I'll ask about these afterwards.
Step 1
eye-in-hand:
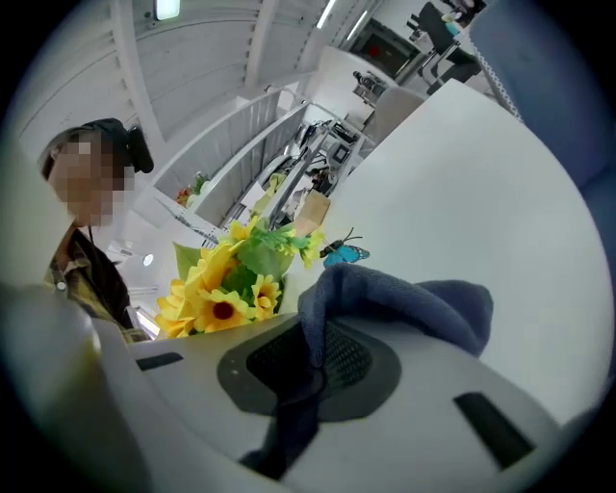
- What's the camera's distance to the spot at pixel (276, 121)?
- Around 114.9 cm.
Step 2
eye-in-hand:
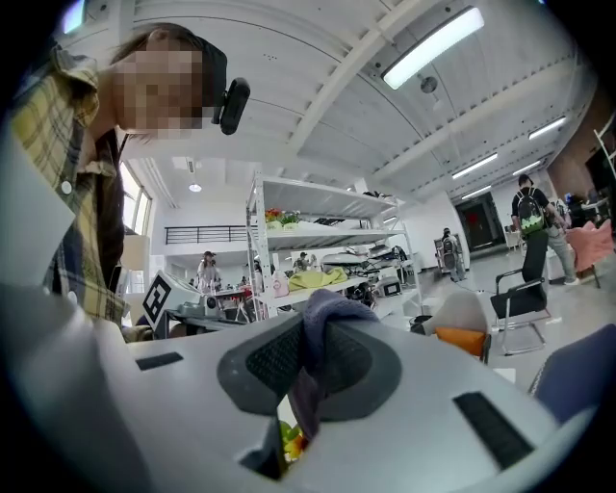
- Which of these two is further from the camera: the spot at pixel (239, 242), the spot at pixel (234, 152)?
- The more distant is the spot at pixel (239, 242).
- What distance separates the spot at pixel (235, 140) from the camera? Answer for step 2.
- About 147.8 cm from the camera.
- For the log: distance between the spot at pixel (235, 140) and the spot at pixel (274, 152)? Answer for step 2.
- 53.7 cm
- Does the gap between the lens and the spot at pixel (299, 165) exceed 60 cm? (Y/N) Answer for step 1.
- Y
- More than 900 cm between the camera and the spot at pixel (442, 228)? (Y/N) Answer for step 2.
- N
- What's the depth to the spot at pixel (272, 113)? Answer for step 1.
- Around 165.0 cm.
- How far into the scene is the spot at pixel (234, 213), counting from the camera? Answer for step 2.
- Looks like 636.9 cm.
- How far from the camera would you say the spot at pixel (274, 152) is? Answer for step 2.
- It's about 173.2 cm away.
